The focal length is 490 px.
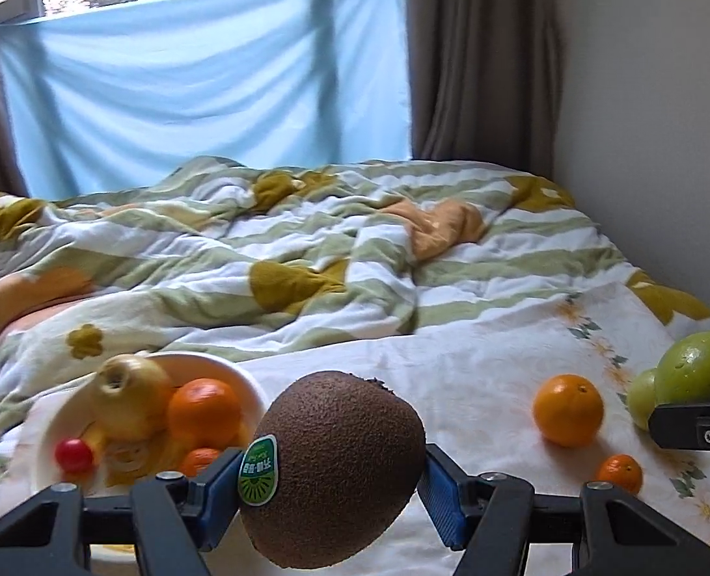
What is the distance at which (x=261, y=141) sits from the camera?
1494mm

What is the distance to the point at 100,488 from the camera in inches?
12.01

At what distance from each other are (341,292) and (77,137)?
1190 millimetres

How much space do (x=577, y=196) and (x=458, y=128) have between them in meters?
0.41

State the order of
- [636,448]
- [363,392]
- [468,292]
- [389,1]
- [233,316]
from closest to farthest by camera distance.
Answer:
[363,392] → [636,448] → [233,316] → [468,292] → [389,1]

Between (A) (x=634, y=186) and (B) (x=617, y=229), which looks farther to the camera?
(B) (x=617, y=229)

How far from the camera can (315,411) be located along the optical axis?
125 millimetres

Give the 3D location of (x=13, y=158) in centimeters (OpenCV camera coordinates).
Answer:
(-103.2, -43.6, 118.5)

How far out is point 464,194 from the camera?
1082 millimetres

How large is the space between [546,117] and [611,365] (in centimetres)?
115.6

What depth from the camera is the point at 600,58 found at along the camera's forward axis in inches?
40.80

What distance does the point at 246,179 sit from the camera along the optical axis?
123.2 centimetres

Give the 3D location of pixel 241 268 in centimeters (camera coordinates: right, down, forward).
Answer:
(-19.1, -3.5, 80.9)

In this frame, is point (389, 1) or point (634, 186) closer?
point (634, 186)

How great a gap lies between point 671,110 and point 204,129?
51.08 inches

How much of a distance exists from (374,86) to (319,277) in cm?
94.3

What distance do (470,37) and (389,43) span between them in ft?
0.93

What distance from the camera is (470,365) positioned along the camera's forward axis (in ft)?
1.37

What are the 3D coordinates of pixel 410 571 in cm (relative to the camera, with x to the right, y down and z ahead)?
(3.7, 17.3, 26.2)

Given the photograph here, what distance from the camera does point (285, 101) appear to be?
56.90 inches

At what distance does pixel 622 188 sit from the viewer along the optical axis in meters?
1.08

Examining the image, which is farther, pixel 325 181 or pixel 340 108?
pixel 340 108

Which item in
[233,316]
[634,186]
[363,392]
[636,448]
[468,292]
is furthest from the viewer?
[634,186]
